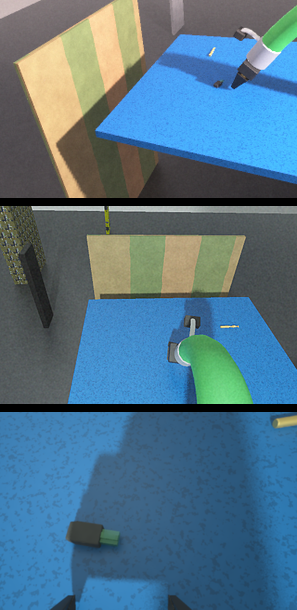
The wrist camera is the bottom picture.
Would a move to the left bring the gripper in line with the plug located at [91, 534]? yes
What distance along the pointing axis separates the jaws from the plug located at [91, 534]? 24mm
